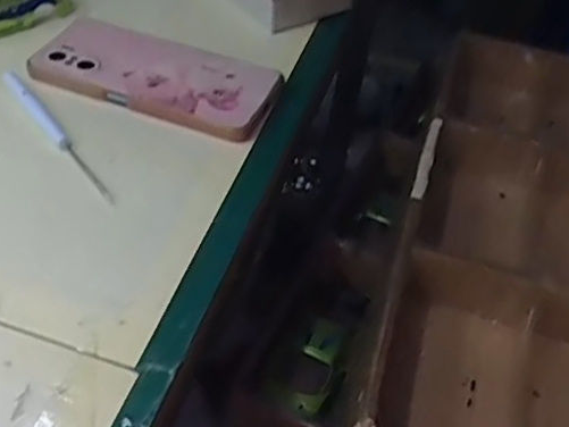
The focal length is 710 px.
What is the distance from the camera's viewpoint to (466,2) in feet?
2.99

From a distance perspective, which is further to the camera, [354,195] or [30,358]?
[354,195]

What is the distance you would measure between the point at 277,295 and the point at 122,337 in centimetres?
16.5

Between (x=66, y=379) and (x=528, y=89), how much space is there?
17.90 inches

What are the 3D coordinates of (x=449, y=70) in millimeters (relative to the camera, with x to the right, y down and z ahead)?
(143, -124, 633)

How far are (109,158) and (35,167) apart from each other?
42 millimetres

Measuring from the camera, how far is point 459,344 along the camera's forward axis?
45.2cm

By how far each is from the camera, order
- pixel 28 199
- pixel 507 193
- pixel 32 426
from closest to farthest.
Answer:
pixel 32 426 → pixel 28 199 → pixel 507 193

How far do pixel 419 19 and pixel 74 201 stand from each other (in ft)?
2.60

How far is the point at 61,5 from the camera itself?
523mm

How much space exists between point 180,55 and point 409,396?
26.8 cm

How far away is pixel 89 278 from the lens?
1.172 feet

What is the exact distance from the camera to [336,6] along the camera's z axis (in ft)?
1.84

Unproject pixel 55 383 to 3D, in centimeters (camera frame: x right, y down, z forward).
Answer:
(-10.2, 7.6, 31.2)

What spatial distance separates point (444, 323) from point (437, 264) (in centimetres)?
4.0

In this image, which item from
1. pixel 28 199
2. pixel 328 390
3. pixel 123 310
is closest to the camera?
pixel 123 310

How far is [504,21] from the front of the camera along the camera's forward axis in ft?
2.75

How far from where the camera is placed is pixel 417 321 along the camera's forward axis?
45.3cm

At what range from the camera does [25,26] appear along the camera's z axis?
504 mm

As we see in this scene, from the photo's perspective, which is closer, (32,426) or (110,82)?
(32,426)

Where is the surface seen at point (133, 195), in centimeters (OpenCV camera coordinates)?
(-8.5, -1.0, 39.8)

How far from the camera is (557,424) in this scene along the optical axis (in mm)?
415
